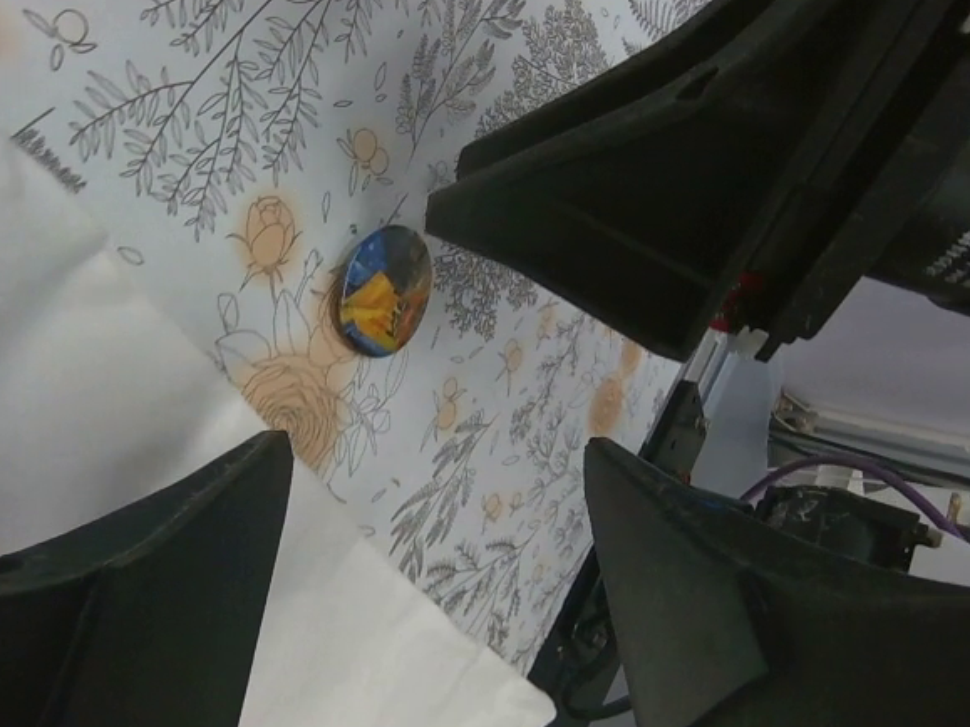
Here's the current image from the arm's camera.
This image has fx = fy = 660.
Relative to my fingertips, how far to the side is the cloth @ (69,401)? Probably 8.0 centimeters left.
